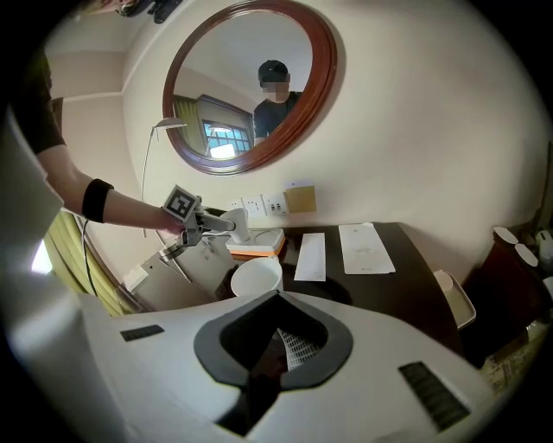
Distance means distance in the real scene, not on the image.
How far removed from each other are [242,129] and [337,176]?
0.362 meters

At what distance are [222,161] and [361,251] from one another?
0.559 meters

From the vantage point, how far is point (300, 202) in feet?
1.514

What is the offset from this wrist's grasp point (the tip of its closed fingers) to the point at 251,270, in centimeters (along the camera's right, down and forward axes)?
(-4.5, 3.2, 12.2)

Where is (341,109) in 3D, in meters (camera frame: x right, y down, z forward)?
(0.177, -0.330, 0.280)

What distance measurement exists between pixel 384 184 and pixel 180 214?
57.8 cm

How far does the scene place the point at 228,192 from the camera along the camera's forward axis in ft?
1.769

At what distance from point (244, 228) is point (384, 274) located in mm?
391

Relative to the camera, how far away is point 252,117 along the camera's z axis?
0.355 m

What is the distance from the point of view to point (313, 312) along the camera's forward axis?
0.072 m

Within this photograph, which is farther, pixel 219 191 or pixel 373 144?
pixel 219 191

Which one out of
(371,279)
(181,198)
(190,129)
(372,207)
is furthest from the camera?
(190,129)

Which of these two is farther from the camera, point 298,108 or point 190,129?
point 190,129

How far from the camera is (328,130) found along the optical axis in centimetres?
32.2

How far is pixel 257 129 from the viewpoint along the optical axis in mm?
371

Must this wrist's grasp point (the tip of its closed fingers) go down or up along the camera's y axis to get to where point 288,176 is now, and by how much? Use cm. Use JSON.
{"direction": "up", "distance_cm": 21.9}

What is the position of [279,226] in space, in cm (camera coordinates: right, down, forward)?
(-0.2, 0.8, 53.6)

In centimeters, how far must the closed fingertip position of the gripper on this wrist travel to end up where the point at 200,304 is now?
28.7

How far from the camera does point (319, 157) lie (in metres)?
0.371

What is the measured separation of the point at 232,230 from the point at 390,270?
413 millimetres

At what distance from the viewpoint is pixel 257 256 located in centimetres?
39.3

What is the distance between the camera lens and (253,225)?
0.581m

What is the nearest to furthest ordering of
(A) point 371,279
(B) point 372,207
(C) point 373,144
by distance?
1. (A) point 371,279
2. (C) point 373,144
3. (B) point 372,207

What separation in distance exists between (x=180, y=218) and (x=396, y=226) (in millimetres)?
623

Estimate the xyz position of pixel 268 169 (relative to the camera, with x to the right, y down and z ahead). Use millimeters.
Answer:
(-42, -196, 439)

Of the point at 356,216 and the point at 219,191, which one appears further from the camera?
the point at 219,191

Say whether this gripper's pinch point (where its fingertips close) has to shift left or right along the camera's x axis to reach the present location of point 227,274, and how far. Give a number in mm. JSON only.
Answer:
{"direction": "left", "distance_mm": 145}
